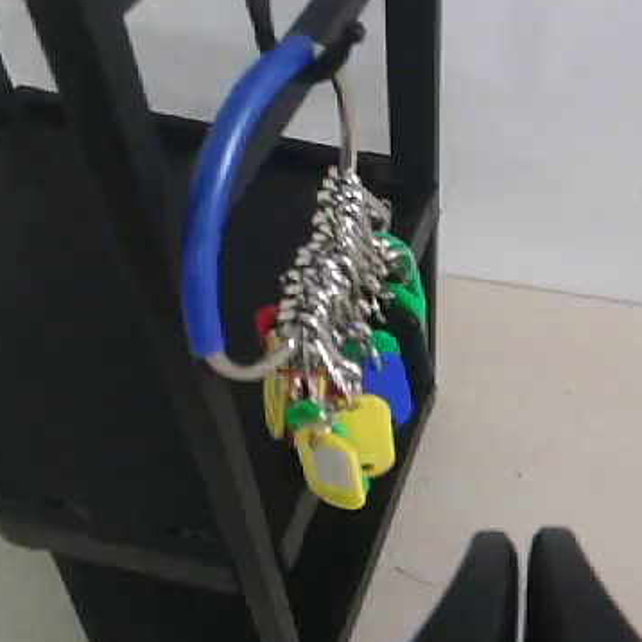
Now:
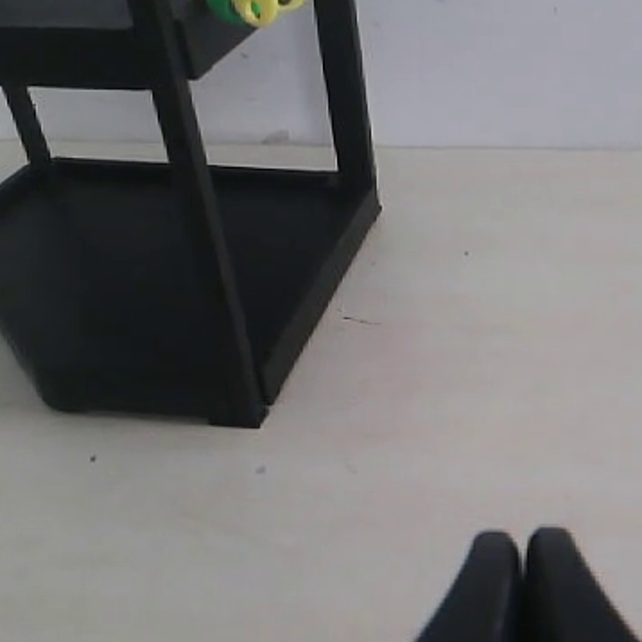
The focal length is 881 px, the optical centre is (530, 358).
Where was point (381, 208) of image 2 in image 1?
[437, 387]
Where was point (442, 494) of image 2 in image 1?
out of view
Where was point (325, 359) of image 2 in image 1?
[376, 635]
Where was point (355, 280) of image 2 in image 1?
[408, 507]
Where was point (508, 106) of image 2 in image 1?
[577, 263]
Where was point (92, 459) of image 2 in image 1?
out of view
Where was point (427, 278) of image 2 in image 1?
[479, 513]
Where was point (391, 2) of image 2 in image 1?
[469, 161]
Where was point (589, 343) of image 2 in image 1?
out of view
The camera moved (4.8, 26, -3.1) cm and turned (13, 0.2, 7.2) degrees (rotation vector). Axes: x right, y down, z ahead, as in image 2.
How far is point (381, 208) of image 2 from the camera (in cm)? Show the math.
In image 1: (437, 387)
Lens distortion: small
With the camera's turn undone = (437, 387) rotated by (-13, -0.2, -7.2) degrees = (448, 604)
Shift in y = 604 - 208 = 396 px
Pixels from centre = 604 - 358 = 246 px
Depth = (focal length * move down - pixels from centre * move ahead) / shift = (881 * 26 - 246 * (-3.1)) / 396 = (22906 - (-762.6)) / 396 = 23668.6 / 396 = 59.8 cm
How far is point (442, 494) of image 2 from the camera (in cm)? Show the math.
In image 1: out of view, so can't triangulate
Depth by eye ≈ 37.7 cm
